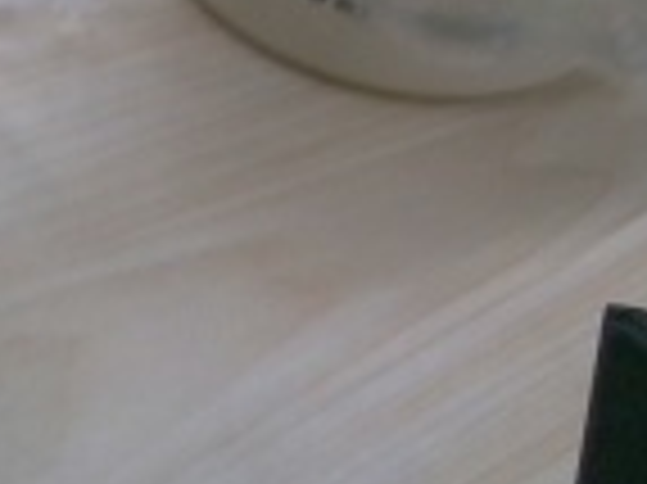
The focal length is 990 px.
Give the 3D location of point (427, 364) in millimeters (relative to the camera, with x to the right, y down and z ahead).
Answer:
(19, 24, 200)

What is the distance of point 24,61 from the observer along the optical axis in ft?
0.75

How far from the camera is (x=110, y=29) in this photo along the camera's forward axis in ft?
0.79

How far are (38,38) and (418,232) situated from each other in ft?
0.33

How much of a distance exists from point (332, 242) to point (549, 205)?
2.11 inches

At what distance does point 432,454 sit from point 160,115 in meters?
0.10

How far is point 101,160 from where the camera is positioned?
0.701 feet

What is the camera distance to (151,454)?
0.17 metres

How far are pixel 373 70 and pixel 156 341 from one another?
9.0 centimetres

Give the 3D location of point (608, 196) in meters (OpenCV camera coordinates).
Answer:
(0.063, -0.010, 0.243)

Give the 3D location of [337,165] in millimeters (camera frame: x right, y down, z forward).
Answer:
(2, -17, 229)

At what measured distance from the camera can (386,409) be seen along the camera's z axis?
191 millimetres

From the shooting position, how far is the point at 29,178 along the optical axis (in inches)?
8.09

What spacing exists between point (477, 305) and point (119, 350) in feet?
0.25

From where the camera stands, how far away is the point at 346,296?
20.6 cm

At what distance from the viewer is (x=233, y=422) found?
18.0 centimetres

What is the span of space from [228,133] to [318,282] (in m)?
0.04

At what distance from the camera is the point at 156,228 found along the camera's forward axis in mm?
205
